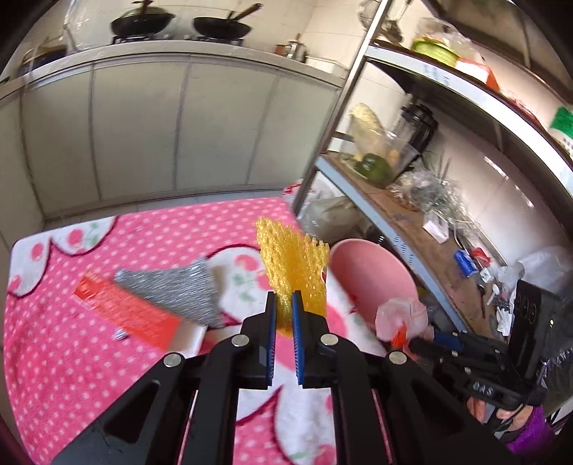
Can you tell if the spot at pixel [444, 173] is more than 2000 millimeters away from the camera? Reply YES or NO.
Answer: NO
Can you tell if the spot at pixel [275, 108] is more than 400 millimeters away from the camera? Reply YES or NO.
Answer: YES
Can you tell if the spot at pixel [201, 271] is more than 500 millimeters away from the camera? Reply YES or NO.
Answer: NO
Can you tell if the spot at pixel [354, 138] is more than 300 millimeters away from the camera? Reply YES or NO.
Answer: YES
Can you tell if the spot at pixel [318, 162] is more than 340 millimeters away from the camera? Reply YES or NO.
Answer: YES
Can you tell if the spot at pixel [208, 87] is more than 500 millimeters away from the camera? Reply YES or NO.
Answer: YES
